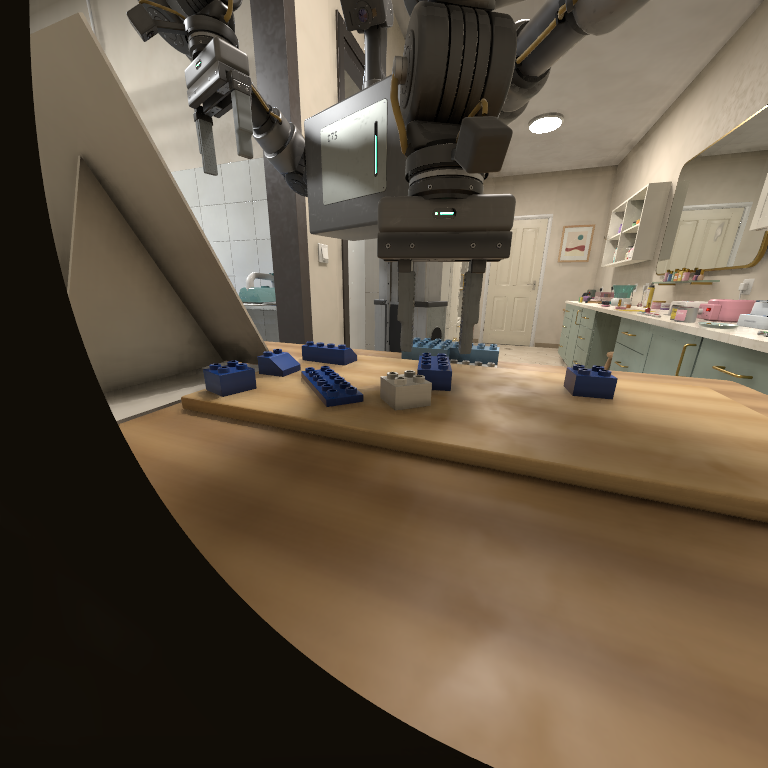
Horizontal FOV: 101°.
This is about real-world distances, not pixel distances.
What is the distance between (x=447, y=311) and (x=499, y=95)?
8.521 ft

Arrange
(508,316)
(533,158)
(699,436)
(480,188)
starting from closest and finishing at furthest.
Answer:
(699,436) → (480,188) → (533,158) → (508,316)

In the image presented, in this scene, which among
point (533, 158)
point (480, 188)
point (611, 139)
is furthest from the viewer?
point (533, 158)

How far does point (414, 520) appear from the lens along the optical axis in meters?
0.145

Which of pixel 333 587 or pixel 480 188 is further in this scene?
pixel 480 188

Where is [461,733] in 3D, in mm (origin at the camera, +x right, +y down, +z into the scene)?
(19, 85, 76)

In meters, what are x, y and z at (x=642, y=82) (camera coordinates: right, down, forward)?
(2.176, -2.538, 2.644)

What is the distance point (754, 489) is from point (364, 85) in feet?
3.160

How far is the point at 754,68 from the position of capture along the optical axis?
189.6 cm

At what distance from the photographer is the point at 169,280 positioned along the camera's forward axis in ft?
1.146

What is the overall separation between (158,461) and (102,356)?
0.596 feet

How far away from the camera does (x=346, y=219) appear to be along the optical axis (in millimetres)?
781

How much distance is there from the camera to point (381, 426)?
8.47 inches

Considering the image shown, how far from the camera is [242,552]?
0.127 m

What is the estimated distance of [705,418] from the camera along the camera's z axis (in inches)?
9.26

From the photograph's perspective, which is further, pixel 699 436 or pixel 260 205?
pixel 260 205

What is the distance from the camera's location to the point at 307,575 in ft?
0.384

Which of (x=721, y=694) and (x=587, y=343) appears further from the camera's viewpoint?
(x=587, y=343)

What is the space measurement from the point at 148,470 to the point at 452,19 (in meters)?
0.349

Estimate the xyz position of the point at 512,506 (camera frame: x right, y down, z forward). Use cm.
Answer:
(6.4, 6.1, 15.6)

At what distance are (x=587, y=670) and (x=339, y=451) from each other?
150 mm

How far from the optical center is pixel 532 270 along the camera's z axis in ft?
16.789

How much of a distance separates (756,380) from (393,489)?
1417 millimetres
